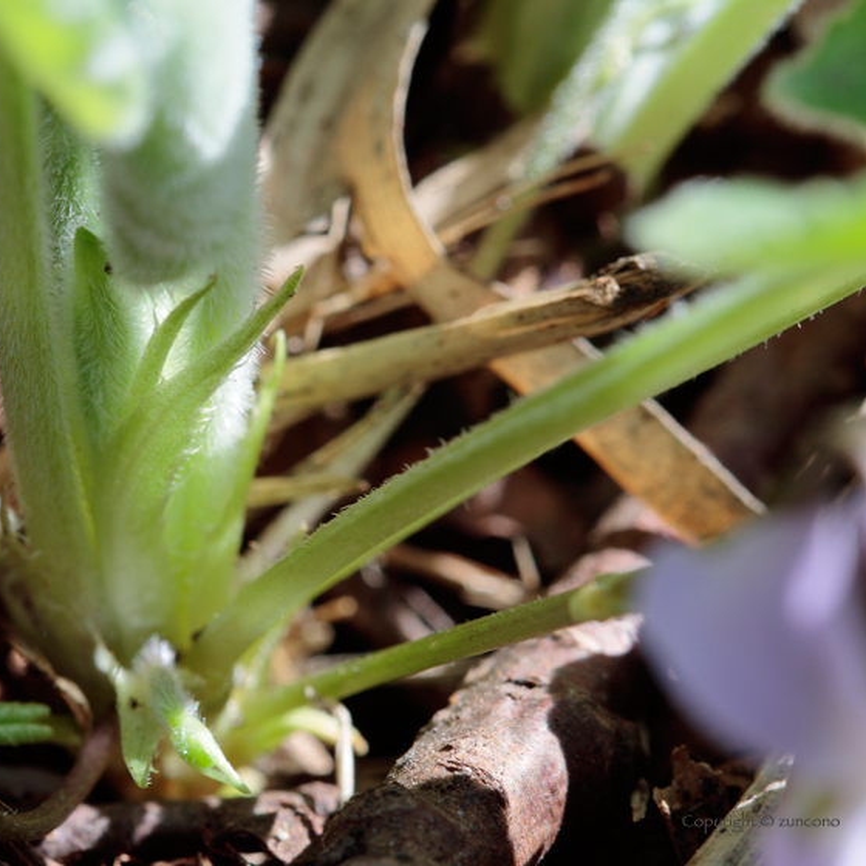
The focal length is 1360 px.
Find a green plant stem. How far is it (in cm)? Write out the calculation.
Location: (446, 647)
Opposite edges: (245, 712), (634, 579)
Size in the image = √((634 − 245)² + (712 − 579)²) = 411 px
Actual size ≈ 1.3 cm
Depth = focal length × actual size ÷ size in the image = 1360 × 1.3 ÷ 411 = 4.3 cm
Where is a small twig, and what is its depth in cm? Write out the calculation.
Location: (481, 336)
Opposite edges: (277, 395), (695, 283)
Size in the image = √((695 − 277)² + (395 − 283)²) = 433 px
Actual size ≈ 1.8 cm
Depth = focal length × actual size ÷ size in the image = 1360 × 1.8 ÷ 433 = 5.7 cm
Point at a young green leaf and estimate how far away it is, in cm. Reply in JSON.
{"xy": [164, 716], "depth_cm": 4.4}
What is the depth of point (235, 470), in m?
0.050
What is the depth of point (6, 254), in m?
0.043
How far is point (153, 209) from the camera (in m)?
0.039
